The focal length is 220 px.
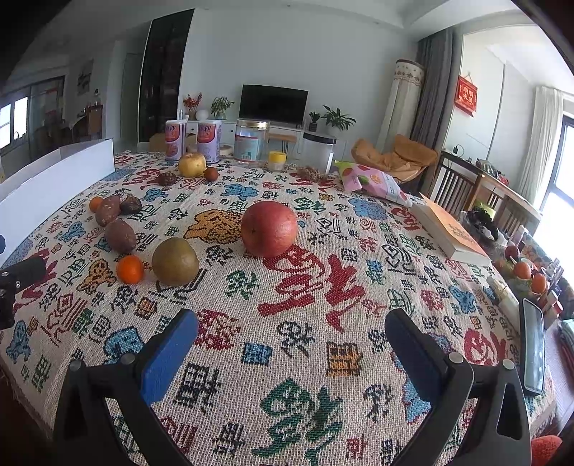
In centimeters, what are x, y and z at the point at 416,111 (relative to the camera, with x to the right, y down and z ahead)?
(156.6, -167.8, 203.1)

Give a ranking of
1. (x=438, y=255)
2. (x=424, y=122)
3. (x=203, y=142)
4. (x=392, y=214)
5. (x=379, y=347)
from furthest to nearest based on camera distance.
(x=424, y=122)
(x=203, y=142)
(x=392, y=214)
(x=438, y=255)
(x=379, y=347)

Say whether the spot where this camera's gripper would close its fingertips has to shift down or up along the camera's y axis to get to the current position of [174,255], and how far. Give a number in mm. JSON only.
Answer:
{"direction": "up", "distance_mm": 28}

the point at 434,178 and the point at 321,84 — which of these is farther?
the point at 321,84

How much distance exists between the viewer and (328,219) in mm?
375

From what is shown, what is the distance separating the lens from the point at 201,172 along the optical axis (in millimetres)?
453

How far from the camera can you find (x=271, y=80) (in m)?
2.30

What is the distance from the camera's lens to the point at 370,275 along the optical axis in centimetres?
27.2

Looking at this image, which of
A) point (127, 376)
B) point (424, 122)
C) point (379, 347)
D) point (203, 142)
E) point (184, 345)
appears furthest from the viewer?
point (424, 122)

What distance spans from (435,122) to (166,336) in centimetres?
275.5

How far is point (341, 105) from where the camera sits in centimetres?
240.4

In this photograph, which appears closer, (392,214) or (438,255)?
(438,255)

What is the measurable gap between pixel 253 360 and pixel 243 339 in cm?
2.1

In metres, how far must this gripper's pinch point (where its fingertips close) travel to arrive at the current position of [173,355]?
0.07

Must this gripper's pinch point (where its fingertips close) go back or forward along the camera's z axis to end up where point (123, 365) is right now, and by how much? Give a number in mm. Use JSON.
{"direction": "back", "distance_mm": 75}

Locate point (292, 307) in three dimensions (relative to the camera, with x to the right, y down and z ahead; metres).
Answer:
(0.002, 0.060, 0.213)

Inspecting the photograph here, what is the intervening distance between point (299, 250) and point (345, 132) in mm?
2847

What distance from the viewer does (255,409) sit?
12.6 centimetres

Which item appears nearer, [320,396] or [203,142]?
[320,396]

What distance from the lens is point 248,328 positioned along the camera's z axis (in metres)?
0.18

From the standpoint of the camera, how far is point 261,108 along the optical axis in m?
2.49

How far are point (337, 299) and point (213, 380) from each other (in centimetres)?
15.0

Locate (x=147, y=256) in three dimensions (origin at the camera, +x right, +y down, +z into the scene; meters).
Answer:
(-0.174, 0.012, 0.230)

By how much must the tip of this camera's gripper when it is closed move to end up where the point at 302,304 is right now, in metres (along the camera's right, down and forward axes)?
(0.011, 0.022, 0.088)

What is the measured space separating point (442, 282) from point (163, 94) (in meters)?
3.72

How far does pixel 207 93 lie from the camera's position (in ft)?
7.86

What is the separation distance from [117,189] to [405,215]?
655 mm
